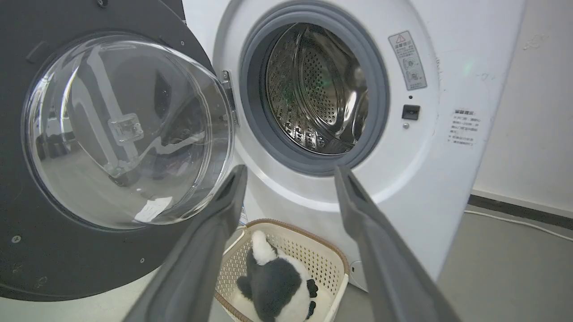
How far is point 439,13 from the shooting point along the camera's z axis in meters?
0.24

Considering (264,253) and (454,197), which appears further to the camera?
(264,253)

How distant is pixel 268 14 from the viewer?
0.40 meters

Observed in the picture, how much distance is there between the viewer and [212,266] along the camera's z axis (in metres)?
0.07

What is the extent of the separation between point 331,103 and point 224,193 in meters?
0.75

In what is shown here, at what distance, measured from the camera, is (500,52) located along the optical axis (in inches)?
8.89

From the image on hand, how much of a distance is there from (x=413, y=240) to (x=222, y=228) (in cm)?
41.9

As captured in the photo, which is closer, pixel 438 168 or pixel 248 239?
pixel 438 168

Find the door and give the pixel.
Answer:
(90, 268)

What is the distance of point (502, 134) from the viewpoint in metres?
0.65

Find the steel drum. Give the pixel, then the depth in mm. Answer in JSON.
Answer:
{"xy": [313, 90], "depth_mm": 804}

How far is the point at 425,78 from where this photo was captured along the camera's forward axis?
0.29m

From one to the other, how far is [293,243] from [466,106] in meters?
0.49

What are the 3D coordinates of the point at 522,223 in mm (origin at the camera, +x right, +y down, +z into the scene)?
(783, 213, 677)

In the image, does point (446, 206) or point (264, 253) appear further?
point (264, 253)

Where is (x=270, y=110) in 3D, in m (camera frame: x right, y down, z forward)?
(-0.037, -0.132, 0.589)

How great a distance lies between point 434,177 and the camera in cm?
32.4

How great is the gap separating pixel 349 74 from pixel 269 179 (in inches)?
17.28

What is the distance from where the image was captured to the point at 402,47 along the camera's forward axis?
296 millimetres
